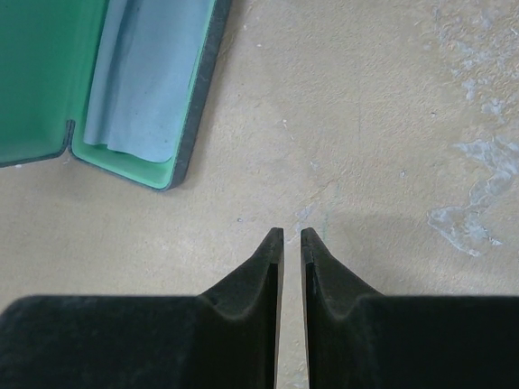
To line up with the case seen at (x=52, y=17), the gripper must shift left.
The separation between the fingertips and the light blue cloth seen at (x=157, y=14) measures one hundred thirty-four millimetres.
